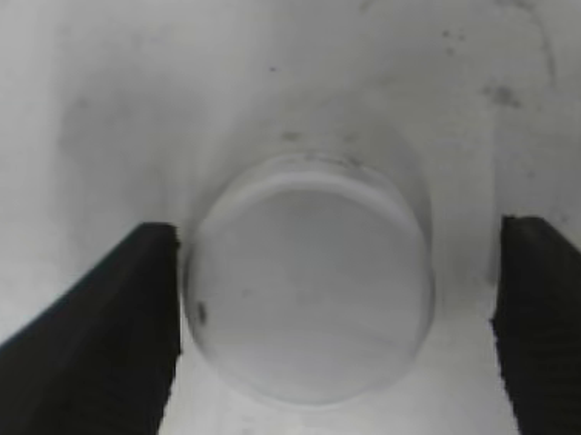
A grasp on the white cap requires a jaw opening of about 0.04m.
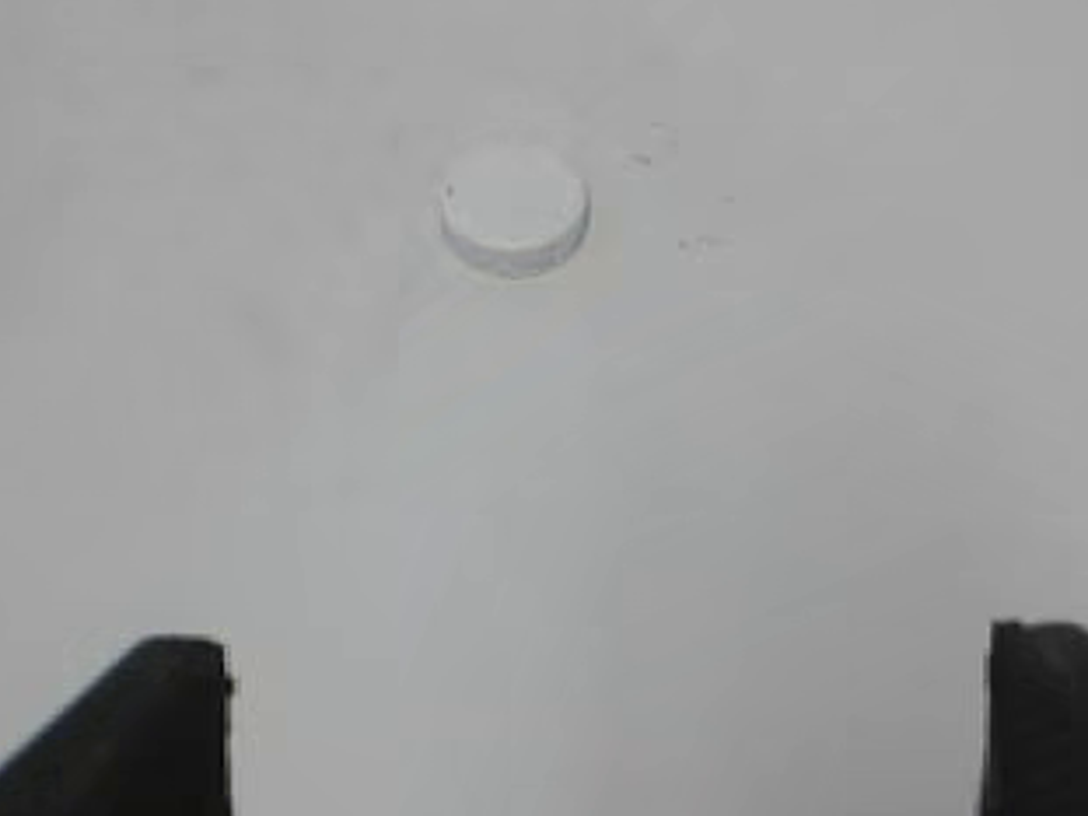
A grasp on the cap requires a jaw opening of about 0.04m.
